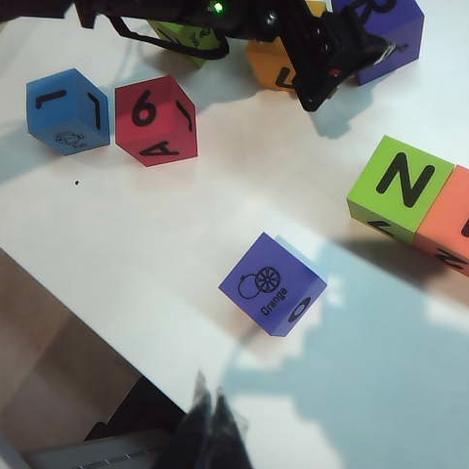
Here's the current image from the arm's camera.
Q: What's the horizontal offset of the green block seen at [395, 192] from the tool tip in this view, in mm?
A: 100 millimeters right
Q: To get my fingers lined up with the purple cube seen at [269, 283], which way and how far do I move sideways, in mm?
A: 16 millimeters right
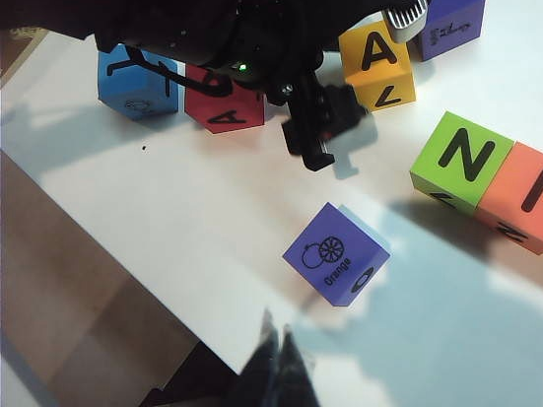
Q: What's the horizontal offset of the red block seen at [239, 110] from the tool tip in this view, in mm?
A: 67 millimeters left
Q: To get my fingers lined up with the purple cube seen at [333, 254], which way and how far do I move sideways, in mm?
A: 14 millimeters right
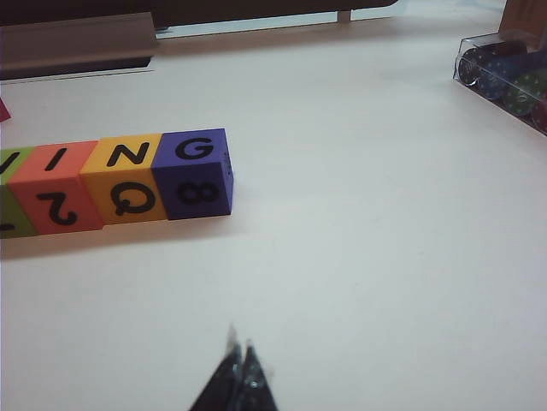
Q: What's the horizontal offset of the green block seen at [15, 224] from the tool tip in this view, in mm?
A: 203 millimeters left
Q: To get my fingers lined up with the red block seen at [48, 187], which way and how far do I move sideways, in mm?
A: 167 millimeters left
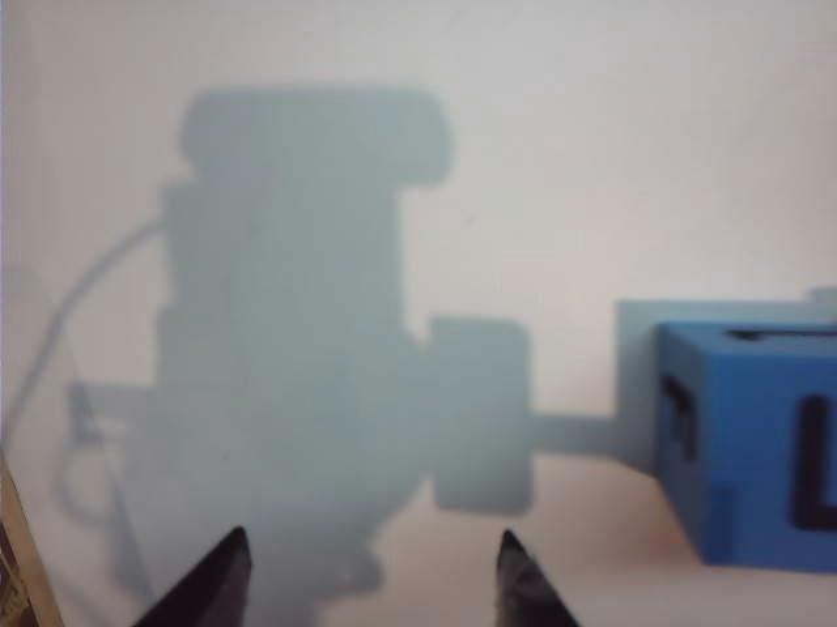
Q: What's the horizontal offset of the blue block from the tool tip in this view, in mm?
A: 76 millimeters right
